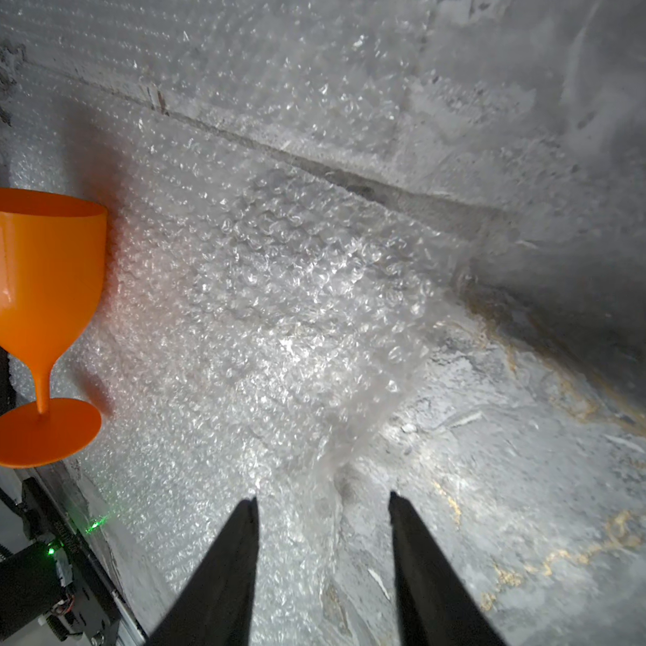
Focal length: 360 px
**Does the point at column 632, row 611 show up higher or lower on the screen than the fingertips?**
lower

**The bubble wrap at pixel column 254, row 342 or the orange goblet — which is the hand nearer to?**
bubble wrap

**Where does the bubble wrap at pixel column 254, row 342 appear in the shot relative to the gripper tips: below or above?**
above

